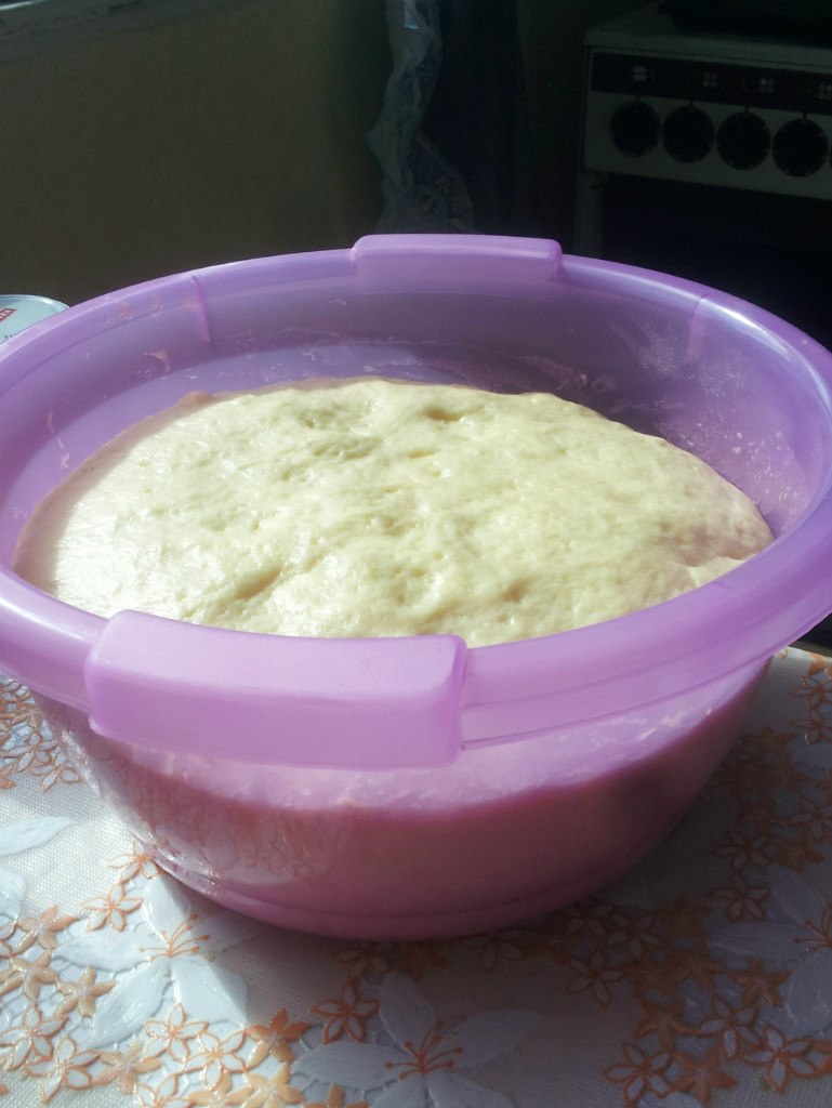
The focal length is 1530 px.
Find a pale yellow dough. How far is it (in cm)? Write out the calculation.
Position in the image: (386, 516)
Opposite edges: (32, 516), (757, 516)
Apparent span = 757 - 32 = 725 px
Physical span ~ 28.0 cm
Depth = focal length * physical span / apparent span = 1530 * 28.0 / 725 = 59.1 cm
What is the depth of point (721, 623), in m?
0.453
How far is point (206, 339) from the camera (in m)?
0.694
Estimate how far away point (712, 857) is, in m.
0.542
